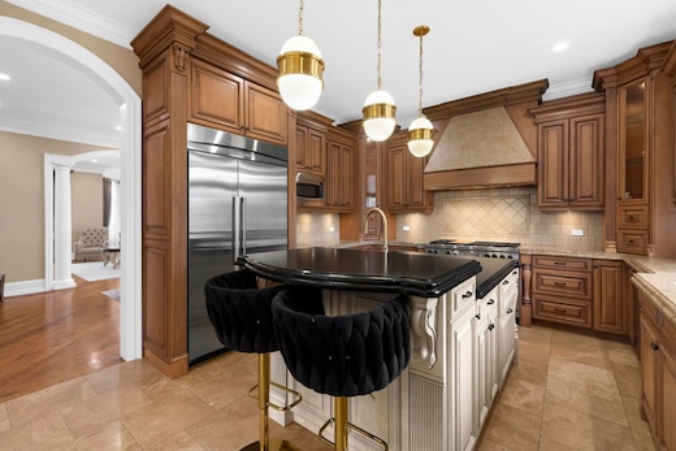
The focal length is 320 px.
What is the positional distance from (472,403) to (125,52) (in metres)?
3.61

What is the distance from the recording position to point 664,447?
159cm

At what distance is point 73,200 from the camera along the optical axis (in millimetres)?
8713

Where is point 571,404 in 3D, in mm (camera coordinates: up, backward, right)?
(-1211, -2200, 1563)

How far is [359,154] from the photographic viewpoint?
17.1ft

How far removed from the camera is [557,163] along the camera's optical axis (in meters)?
3.82

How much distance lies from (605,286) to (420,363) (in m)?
3.11

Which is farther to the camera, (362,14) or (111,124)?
(111,124)

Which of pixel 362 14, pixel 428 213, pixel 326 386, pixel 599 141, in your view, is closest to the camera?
pixel 326 386

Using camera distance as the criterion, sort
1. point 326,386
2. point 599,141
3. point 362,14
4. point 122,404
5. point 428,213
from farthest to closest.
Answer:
point 428,213, point 599,141, point 362,14, point 122,404, point 326,386

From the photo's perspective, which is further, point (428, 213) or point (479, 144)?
point (428, 213)

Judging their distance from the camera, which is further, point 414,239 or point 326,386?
point 414,239

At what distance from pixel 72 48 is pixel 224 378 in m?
2.80

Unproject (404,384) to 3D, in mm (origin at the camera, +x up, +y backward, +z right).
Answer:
(-701, -1406, 291)

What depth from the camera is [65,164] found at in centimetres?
531

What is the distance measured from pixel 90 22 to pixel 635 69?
15.8 feet

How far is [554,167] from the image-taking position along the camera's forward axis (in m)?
3.83

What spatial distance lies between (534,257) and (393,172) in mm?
2243

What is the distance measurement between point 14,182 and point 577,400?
293 inches

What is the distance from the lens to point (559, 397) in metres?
2.29

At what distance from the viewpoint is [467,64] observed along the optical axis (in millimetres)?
3378

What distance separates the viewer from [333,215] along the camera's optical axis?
17.4ft

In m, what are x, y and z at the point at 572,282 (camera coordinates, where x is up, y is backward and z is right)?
(-0.62, -3.53, 2.51)
